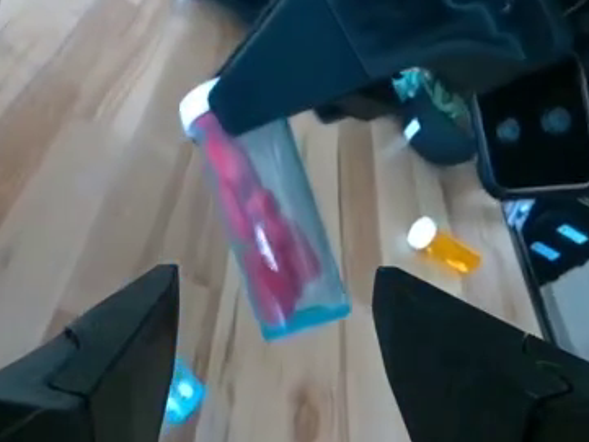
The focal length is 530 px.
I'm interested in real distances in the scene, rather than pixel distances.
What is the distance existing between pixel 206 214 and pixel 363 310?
0.441 ft

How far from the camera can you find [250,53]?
4.63 inches

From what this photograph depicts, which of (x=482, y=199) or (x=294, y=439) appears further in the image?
(x=482, y=199)

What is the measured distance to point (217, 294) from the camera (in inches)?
12.88

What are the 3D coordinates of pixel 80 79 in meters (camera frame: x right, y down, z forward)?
(-0.155, -0.103, 0.365)

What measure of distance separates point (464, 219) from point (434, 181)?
0.049 m

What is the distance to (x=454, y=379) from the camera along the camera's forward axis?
0.080m

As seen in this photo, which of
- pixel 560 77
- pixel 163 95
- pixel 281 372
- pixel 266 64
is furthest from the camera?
pixel 163 95

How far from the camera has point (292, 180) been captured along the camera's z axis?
0.426 feet

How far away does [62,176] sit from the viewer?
0.309m

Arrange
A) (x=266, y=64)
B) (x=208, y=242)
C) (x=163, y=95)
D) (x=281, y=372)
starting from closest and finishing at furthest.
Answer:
(x=266, y=64) < (x=281, y=372) < (x=208, y=242) < (x=163, y=95)

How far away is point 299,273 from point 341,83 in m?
0.045

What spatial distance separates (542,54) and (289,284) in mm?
84

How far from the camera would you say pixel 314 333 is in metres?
0.354

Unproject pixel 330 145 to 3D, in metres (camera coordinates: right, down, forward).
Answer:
(0.033, -0.071, 0.505)

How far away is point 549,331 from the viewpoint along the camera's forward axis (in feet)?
1.728

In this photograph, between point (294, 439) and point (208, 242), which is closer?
point (294, 439)

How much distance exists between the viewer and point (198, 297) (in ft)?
1.038

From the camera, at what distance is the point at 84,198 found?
0.310 m

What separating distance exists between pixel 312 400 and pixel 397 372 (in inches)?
9.39

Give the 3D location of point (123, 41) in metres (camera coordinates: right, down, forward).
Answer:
(-0.142, -0.149, 0.419)

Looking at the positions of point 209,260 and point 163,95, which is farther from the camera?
point 163,95

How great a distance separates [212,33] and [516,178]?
1.305 feet
